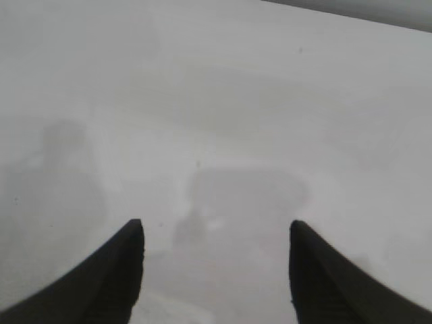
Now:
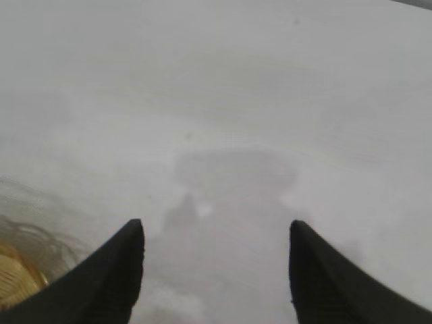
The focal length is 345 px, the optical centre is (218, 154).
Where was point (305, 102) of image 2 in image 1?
[312, 121]
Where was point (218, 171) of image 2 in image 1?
[226, 187]
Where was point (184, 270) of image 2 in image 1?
[192, 284]
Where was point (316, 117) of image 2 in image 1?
[323, 136]
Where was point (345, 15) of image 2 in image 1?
[351, 39]
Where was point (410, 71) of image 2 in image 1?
[415, 92]
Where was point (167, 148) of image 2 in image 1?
[177, 164]
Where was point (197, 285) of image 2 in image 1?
[204, 299]
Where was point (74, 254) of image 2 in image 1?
hidden
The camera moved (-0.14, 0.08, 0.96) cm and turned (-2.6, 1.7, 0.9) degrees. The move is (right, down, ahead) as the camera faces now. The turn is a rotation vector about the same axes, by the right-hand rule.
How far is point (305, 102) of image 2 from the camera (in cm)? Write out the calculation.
Same point in image 1: (312, 121)
Lens distortion: small
With the camera's turn undone = (312, 121) rotated by (2.6, -1.7, -0.9) degrees = (301, 104)
Shift in x = 301 − 305 = -4 px, too small to triangulate
Estimated depth ≈ 27.9 cm
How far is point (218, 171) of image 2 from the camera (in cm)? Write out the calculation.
Same point in image 1: (226, 187)
Lens distortion: small
With the camera's turn undone = (226, 187) rotated by (2.6, -1.7, -0.9) degrees = (216, 171)
Shift in x = 216 − 218 = -2 px, too small to triangulate
Estimated depth ≈ 27.0 cm
